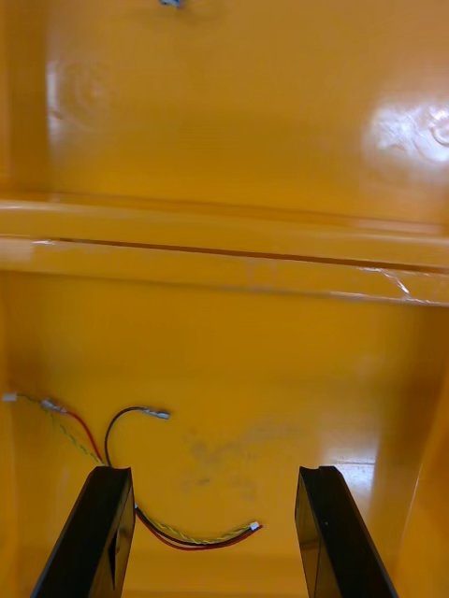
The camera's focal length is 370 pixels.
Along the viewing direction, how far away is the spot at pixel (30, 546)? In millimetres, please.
Approx. 280 millimetres

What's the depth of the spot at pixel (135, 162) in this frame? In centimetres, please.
Approx. 21.5 centimetres

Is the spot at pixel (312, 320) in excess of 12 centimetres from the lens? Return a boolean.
True

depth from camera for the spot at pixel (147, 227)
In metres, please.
Approx. 0.162 metres

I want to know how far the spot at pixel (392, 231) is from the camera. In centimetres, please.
Approx. 16.9 centimetres

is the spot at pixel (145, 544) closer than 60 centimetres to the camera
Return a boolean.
True

